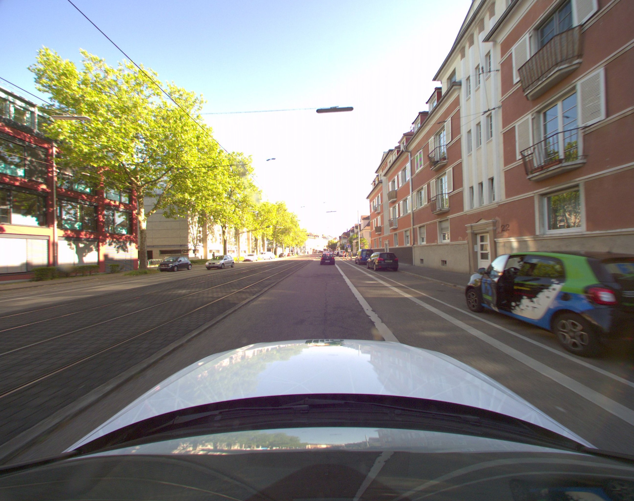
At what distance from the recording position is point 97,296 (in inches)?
336

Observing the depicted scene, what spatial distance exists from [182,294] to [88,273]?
19.4 meters

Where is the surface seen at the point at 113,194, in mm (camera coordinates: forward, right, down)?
(23277, -20440, -5285)

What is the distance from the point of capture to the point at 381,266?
17654 millimetres

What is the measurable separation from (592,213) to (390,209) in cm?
2213

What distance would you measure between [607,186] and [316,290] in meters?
9.39

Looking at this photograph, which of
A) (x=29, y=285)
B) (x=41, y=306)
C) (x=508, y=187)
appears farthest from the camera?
(x=29, y=285)

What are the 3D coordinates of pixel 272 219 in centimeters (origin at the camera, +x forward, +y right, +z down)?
(4930, -1025, -611)

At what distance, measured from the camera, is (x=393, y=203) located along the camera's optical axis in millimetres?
27874

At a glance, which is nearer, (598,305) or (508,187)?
(598,305)

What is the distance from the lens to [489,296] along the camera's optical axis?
515cm

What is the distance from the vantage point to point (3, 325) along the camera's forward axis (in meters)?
4.95

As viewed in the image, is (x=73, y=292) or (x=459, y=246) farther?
(x=459, y=246)

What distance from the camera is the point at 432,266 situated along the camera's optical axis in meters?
18.1

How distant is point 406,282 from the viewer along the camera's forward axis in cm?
1151

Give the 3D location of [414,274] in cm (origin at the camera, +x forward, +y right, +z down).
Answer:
(1505, 593, 157)

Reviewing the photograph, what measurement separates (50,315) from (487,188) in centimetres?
1671

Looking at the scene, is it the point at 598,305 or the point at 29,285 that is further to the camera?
the point at 29,285

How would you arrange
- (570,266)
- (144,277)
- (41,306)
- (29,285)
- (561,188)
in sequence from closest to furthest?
(570,266), (41,306), (561,188), (29,285), (144,277)

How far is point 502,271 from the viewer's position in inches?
218

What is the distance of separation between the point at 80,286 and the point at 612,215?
22.9 metres

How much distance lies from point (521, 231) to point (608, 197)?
319 centimetres

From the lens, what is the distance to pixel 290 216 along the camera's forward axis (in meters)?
67.8
